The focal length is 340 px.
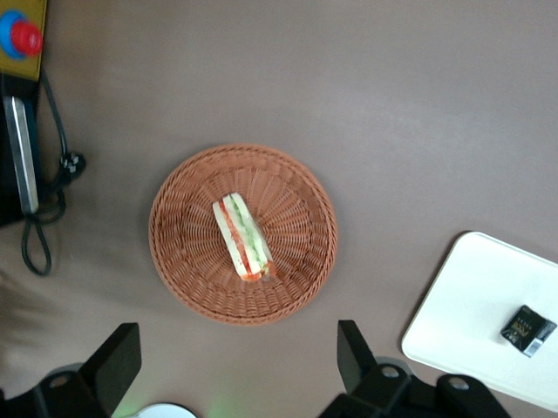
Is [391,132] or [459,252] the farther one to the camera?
[459,252]

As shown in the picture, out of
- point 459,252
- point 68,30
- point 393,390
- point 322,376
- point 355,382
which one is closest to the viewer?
point 393,390

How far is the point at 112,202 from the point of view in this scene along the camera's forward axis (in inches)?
22.25

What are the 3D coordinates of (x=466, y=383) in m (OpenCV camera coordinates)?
(0.053, 0.049, 0.096)

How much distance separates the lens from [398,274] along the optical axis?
59.8cm

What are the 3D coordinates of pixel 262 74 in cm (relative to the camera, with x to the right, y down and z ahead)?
(-2.9, -21.5, 52.2)

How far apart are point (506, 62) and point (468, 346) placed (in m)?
0.496

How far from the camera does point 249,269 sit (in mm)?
463

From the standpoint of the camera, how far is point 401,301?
610mm

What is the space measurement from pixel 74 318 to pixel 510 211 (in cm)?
79.5

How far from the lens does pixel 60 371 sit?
0.347ft

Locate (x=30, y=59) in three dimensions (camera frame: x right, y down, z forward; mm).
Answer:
(-351, -216, 473)

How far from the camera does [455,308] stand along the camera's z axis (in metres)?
0.612

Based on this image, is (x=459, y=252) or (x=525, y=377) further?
(x=525, y=377)

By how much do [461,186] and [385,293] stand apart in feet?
0.735

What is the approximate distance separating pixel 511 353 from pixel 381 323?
0.259m

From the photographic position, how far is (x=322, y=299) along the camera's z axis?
0.608m

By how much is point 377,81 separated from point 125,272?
52.9 centimetres

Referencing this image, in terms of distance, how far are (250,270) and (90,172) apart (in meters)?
0.322

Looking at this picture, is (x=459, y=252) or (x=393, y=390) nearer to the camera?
(x=393, y=390)

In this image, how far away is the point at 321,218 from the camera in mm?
532

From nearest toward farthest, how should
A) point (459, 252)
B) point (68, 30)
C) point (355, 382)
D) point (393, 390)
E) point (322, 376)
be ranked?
point (393, 390)
point (355, 382)
point (68, 30)
point (459, 252)
point (322, 376)

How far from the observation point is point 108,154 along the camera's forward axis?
54.7 centimetres
